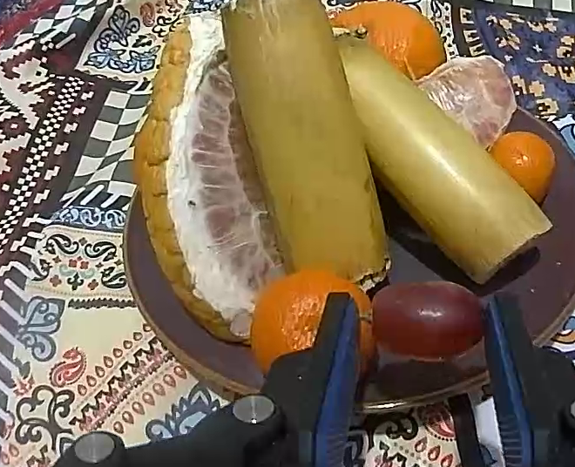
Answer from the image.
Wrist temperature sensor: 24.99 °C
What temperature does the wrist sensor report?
24.99 °C

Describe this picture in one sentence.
A dark gripper reaches over a plate of assorted fruit and thick yellow-green stalk pieces, set on a colorful patterned cloth.

What depth does the camera see point (514,321) at in millimetres? Digits only.
99

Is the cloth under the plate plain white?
No, the cloth is covered in colorful patterns.

Who is nearer to the camera, the dark red oval fruit at (426,320) or the brown plate at (568,221)?
dark red oval fruit

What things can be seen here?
Orange fruits, a dark red oval fruit, yellow-green stalk pieces, a large thick-rinded fruit piece, a plate, a patterned cloth, gripper fingers

